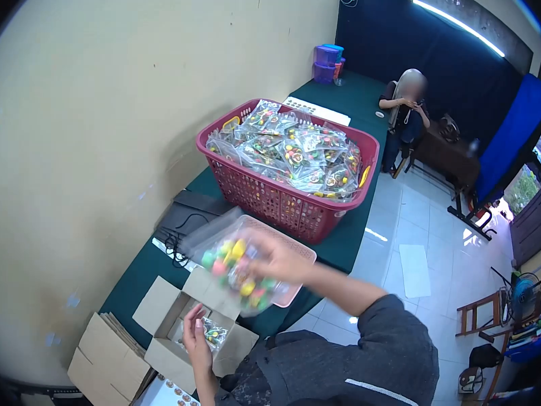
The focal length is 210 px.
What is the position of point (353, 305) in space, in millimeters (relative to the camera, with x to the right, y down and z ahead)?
(167, 206, 354)

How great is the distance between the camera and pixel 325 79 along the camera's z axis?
1.774 meters

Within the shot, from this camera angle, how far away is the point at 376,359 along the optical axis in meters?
0.181

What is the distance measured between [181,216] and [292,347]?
27.91 inches

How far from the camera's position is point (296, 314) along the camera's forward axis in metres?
0.663

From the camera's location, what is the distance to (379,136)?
130.9 centimetres

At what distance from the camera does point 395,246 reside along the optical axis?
1.677 metres

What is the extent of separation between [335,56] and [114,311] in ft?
8.283

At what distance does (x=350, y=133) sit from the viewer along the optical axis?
762mm

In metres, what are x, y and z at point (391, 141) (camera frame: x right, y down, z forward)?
(1.320, -0.680, 1.907)

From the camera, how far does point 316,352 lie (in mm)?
256

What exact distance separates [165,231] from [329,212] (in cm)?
66.5

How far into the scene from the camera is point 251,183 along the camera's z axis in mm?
623

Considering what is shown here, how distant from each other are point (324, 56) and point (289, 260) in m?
2.035

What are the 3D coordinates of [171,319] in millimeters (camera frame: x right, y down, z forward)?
(-339, 397, 568)

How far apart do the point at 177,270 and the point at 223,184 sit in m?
0.392

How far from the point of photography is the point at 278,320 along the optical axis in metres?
0.622

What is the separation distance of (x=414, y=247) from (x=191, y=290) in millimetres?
1971
